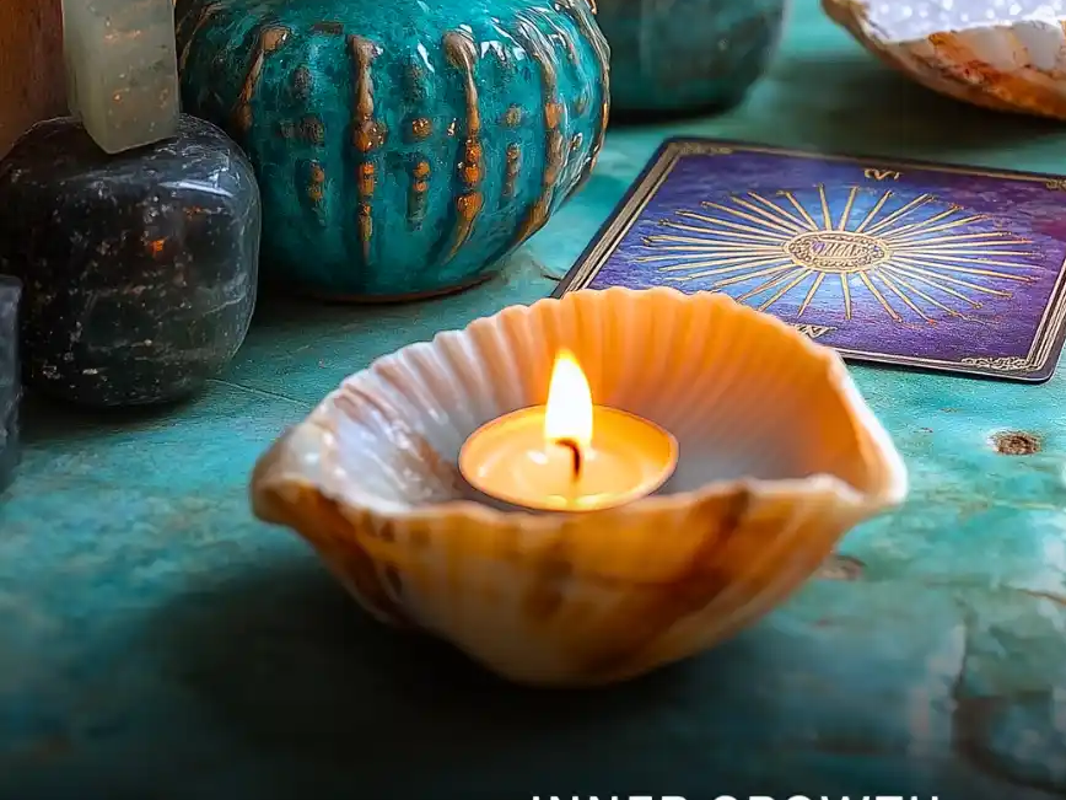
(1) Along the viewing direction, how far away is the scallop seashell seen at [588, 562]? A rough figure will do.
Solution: Maybe 65 centimetres.
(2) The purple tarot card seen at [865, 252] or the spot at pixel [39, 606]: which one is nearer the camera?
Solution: It's the spot at pixel [39, 606].
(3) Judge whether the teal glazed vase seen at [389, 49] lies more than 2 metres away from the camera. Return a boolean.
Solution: False
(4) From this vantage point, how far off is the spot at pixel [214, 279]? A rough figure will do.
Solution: It's about 74 centimetres away.
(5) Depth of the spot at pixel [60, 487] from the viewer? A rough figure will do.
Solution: 73 centimetres.
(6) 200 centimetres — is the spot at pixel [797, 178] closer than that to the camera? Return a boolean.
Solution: True
